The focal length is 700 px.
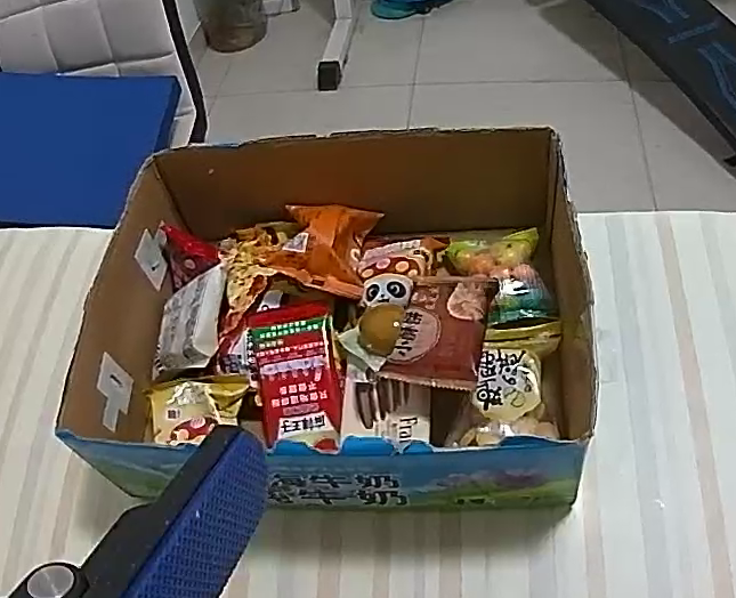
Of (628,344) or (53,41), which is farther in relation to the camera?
(53,41)

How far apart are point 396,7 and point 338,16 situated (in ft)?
0.63

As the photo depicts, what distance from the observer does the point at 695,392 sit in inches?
18.80

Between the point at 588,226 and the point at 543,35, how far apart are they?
5.035 feet

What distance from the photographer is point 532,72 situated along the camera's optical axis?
1821 mm

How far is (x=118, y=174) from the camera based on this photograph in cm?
106.3

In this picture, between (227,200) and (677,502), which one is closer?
(677,502)

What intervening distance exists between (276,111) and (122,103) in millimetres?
817

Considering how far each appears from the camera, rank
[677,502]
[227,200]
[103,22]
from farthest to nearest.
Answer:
1. [103,22]
2. [227,200]
3. [677,502]

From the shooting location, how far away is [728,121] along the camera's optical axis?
4.691 feet

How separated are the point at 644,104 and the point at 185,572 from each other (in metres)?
1.83

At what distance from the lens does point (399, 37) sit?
2002 millimetres

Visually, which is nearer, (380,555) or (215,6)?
(380,555)

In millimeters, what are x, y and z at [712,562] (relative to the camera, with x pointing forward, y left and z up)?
(405, -217, -181)

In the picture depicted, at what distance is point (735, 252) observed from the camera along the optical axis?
0.54 metres

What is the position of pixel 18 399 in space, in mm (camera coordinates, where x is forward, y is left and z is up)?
(584, 323, -95)

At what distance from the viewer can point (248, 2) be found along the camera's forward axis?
80.85 inches

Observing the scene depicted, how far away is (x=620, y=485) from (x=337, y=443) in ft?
0.64

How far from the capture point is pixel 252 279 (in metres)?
0.55

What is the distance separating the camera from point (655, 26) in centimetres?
156.9

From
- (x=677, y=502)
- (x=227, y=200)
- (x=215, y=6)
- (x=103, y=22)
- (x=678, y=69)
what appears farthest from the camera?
(x=215, y=6)

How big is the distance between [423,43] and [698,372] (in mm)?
1691

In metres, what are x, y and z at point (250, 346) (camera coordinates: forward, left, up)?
(0.521, 0.088, -0.036)
